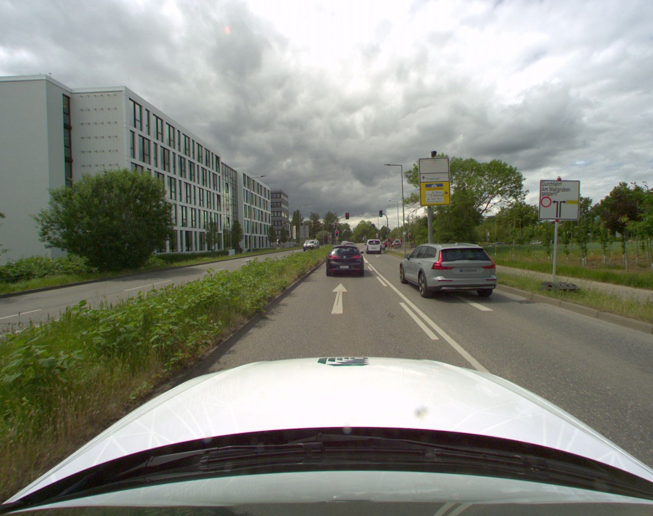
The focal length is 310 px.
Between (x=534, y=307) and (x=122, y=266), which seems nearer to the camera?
(x=534, y=307)

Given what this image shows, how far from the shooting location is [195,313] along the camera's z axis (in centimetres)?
481

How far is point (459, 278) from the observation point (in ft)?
23.8

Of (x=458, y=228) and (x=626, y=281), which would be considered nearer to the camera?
(x=626, y=281)

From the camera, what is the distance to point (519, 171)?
36.6 m

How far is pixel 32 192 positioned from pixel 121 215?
75.7 feet

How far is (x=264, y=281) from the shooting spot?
835 cm

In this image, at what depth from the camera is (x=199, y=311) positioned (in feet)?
16.9

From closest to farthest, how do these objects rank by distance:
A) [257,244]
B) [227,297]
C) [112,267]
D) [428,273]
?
[227,297]
[428,273]
[112,267]
[257,244]

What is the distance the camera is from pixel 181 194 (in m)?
44.2

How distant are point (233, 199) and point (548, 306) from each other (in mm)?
69548

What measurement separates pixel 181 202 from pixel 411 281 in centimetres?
4229

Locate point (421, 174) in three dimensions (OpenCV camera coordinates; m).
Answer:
(7.02, -6.05, 22.01)

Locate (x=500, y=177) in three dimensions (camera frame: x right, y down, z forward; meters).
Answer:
(20.17, -9.16, 34.27)

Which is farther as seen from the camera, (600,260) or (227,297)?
(600,260)

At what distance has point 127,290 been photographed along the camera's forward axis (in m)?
11.6

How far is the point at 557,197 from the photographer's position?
7.43m

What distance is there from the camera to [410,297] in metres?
8.37

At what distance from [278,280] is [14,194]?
37627 mm

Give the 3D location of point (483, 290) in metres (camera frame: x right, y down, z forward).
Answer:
(3.88, 0.79, 7.50)

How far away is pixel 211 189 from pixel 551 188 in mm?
53728

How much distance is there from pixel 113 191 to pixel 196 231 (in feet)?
111

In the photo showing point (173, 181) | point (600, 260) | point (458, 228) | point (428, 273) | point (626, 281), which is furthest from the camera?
point (173, 181)
